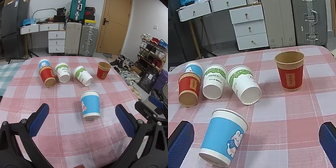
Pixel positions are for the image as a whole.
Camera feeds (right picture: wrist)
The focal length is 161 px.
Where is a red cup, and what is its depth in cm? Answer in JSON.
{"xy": [290, 70], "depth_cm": 36.0}
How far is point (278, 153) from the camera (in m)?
0.250
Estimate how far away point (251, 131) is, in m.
0.304
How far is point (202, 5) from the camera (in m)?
1.645
